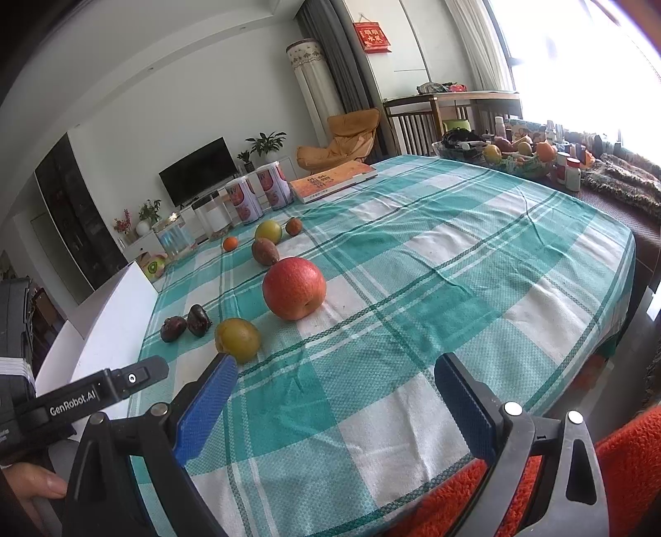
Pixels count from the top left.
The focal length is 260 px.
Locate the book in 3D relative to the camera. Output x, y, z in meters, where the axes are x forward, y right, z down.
(0.610, -0.065, -0.238)

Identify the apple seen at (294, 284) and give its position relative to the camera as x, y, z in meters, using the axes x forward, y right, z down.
(0.248, -0.039, 0.001)

